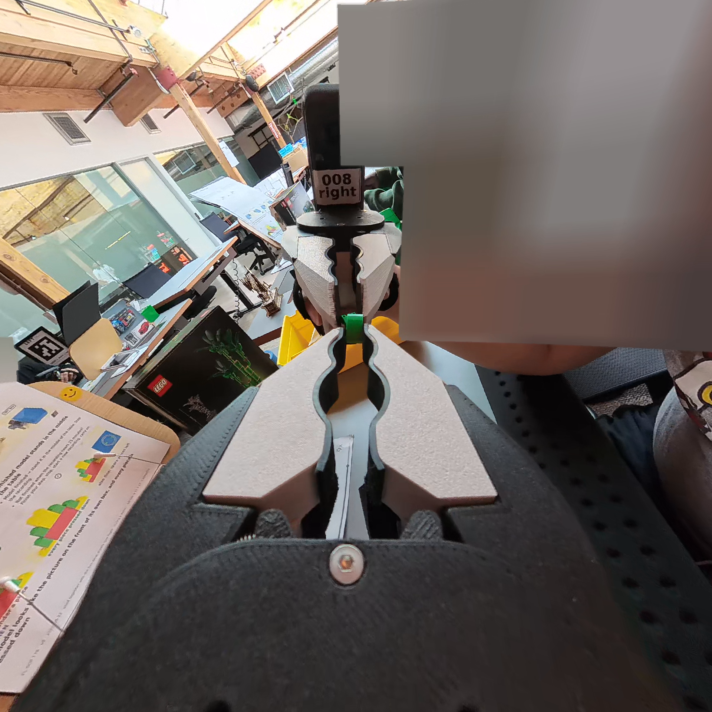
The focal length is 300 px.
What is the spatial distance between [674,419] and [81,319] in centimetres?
222.6

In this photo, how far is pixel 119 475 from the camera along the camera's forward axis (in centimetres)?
44.3

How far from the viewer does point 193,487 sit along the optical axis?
2.61 inches

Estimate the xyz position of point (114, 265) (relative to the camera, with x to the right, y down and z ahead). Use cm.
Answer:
(-377.8, -141.8, 467.2)

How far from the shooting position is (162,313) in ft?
7.917

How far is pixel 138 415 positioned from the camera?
506mm

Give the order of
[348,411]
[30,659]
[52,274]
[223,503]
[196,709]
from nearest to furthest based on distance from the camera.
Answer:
1. [196,709]
2. [223,503]
3. [30,659]
4. [348,411]
5. [52,274]

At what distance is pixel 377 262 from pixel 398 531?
13.10 inches

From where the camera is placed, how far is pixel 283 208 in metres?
1.172

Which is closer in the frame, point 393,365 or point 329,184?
point 393,365

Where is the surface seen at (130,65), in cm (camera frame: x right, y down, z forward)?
(-355.9, -458.3, 471.2)

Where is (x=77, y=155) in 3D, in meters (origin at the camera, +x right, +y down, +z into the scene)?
(-4.273, -3.067, 4.580)

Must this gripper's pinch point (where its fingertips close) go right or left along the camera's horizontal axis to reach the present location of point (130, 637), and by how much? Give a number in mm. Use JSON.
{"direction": "left", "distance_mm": 32}

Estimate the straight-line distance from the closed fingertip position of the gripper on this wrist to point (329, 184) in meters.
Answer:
0.160

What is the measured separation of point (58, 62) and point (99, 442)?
671.5cm

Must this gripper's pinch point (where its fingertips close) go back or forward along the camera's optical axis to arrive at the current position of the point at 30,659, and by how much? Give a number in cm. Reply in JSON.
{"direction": "forward", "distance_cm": 15.7}

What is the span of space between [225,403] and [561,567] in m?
0.554

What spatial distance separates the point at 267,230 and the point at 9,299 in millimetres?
4041

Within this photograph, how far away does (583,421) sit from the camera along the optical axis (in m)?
0.344

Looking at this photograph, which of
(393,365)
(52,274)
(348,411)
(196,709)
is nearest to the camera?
(196,709)

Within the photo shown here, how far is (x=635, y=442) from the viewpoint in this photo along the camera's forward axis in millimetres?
409

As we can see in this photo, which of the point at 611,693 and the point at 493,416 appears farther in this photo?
the point at 493,416

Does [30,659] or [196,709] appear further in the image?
[30,659]

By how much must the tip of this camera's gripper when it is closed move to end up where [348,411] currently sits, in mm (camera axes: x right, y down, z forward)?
(-15, 122, 421)

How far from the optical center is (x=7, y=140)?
3.808 metres

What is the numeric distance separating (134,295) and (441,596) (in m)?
5.975

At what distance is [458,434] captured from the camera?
79mm
